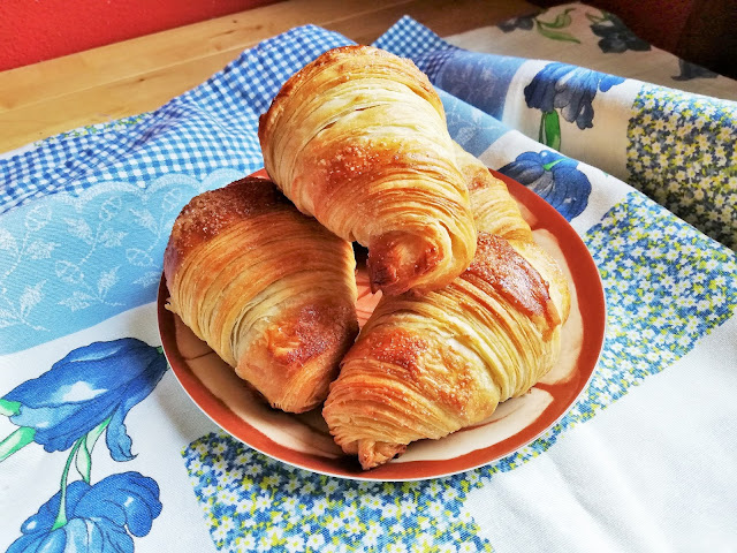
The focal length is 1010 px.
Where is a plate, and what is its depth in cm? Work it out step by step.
Position in the image: (420, 454)
Endpoints: (213, 419), (600, 336)
Size in pixels = √((600 - 213)² + (419 - 336)²) = 396 px
Physical size ≈ 18.5 cm
Distance = focal length · physical size / size in pixels = 1010 · 18.5 / 396 = 47.2 cm
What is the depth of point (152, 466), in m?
0.477
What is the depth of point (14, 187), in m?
0.618
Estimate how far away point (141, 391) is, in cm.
50.3
